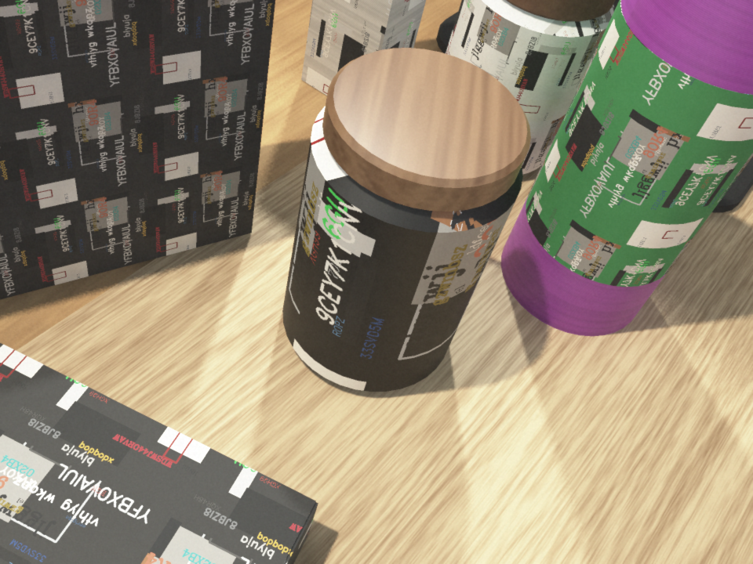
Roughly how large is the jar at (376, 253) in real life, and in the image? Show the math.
Physical span ≈ 14.2 cm
Opposite edges: (326, 377), (457, 58)
Span in the image = √((457 - 326)² + (377 - 58)²) = 345 px
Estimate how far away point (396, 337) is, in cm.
31.8
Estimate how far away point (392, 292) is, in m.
0.296
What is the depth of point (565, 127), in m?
0.349
